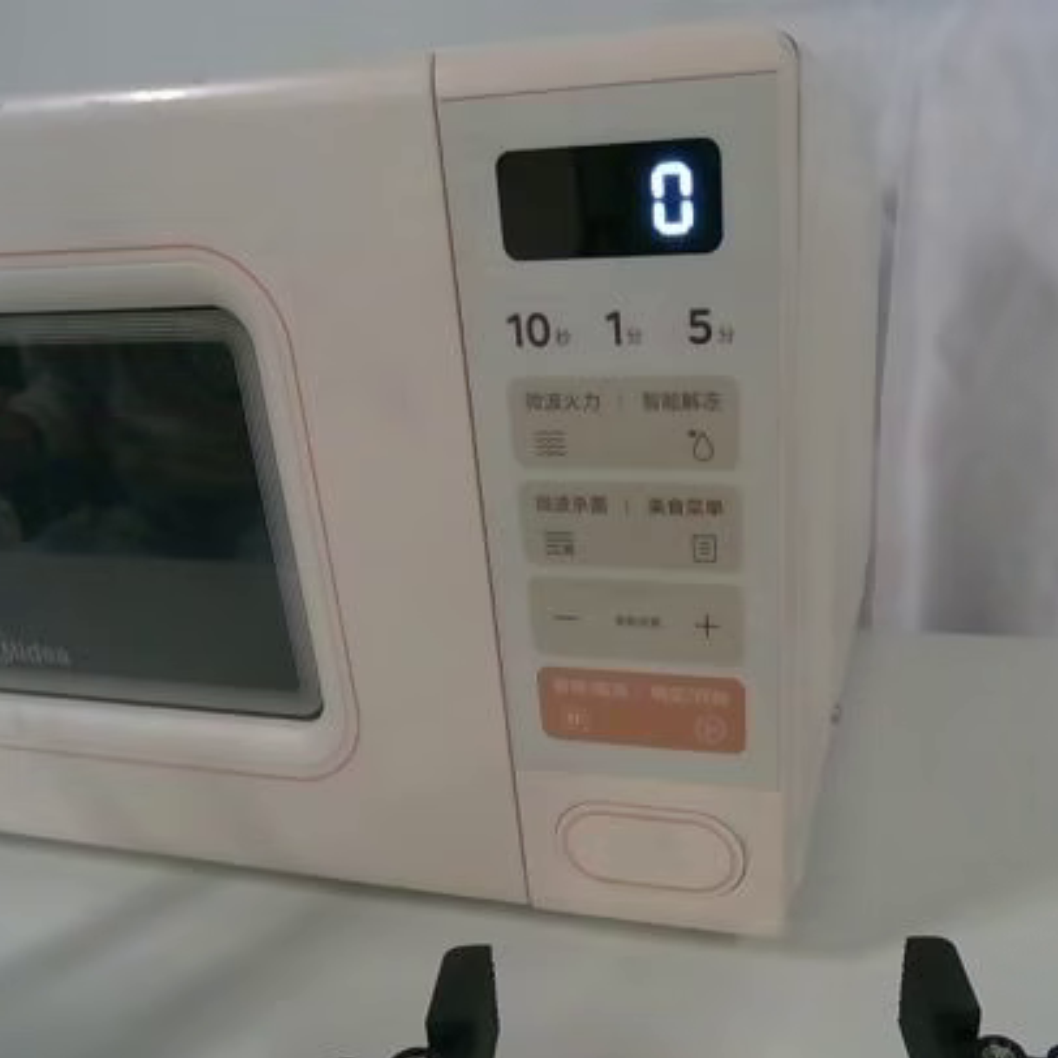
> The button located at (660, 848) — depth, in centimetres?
~30.4 centimetres
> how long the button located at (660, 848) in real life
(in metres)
~0.056 metres
